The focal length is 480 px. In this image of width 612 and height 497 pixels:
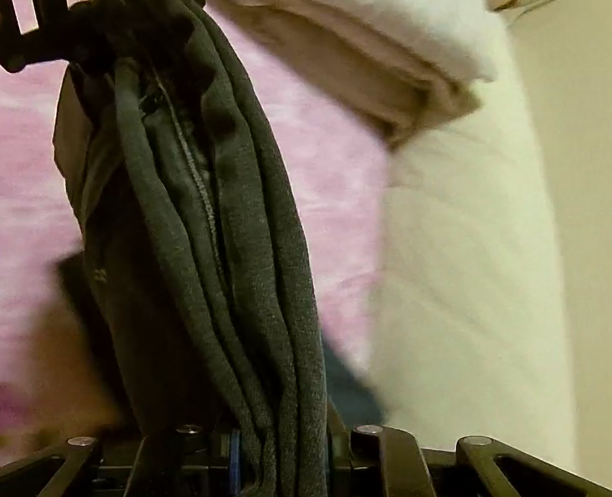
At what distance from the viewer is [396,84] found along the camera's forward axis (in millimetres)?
966

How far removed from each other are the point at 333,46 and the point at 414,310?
546 mm

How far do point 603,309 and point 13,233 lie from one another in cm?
78.0

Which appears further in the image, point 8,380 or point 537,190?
point 537,190

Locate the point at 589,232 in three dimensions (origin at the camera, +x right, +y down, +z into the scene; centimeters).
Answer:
(48.5, -3.6, 73.3)

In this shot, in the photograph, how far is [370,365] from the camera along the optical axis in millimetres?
689

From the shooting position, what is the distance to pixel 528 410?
545mm

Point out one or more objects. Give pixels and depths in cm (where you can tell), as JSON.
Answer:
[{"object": "dark blue folded garment", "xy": [349, 384], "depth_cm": 52.1}, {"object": "jeans", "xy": [208, 228]}, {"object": "padded white bed surround", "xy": [465, 262], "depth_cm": 73.2}]

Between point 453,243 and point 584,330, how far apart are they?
0.254m

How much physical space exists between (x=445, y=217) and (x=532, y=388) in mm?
344

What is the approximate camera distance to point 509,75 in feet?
3.497

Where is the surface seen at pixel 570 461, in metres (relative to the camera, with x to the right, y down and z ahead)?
(0.334, 0.253, 0.497)

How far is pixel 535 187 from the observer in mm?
821

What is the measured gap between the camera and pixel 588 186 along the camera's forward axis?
2.579 feet

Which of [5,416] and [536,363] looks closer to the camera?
[5,416]

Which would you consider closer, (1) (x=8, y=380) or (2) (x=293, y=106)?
(1) (x=8, y=380)

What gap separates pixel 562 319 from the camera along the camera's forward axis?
64.9 centimetres

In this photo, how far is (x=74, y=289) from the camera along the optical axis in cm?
44.3
